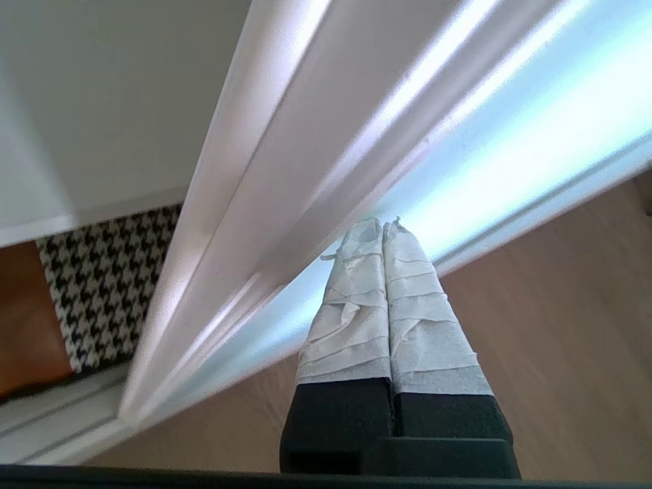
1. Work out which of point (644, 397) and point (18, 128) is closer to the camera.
Point (18, 128).
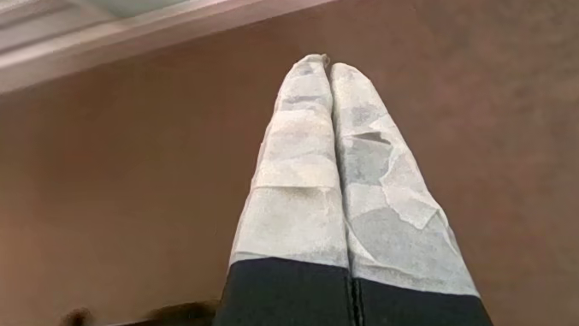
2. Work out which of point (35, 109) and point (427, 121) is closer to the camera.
Point (427, 121).
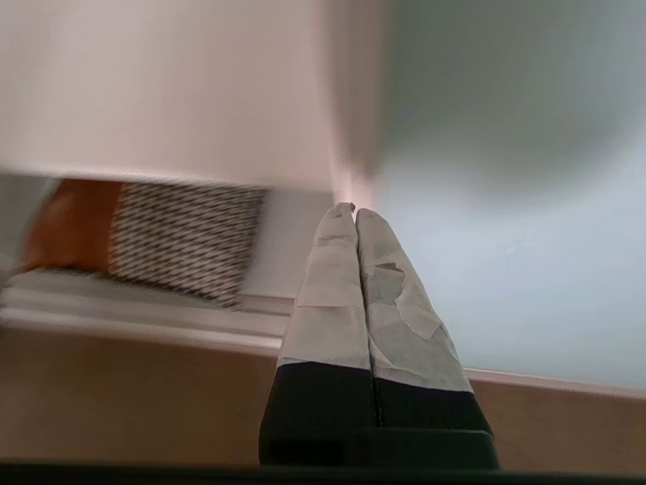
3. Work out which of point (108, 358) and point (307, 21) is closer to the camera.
Point (307, 21).
